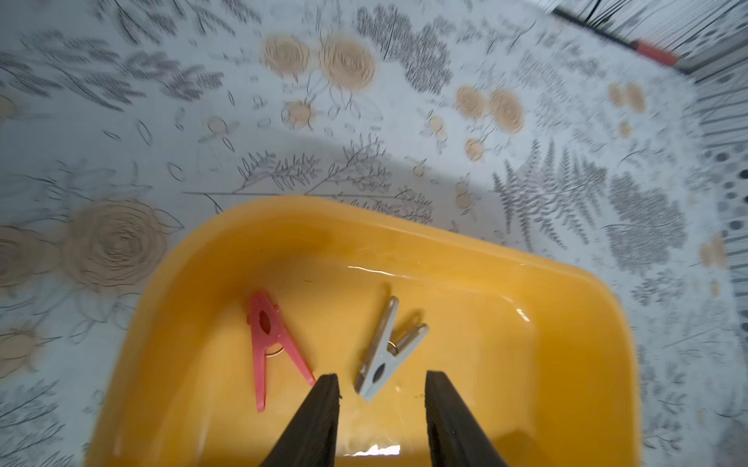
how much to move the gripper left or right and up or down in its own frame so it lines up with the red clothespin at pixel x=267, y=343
57mm to the left, then 21mm down.

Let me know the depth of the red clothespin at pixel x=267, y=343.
136mm.

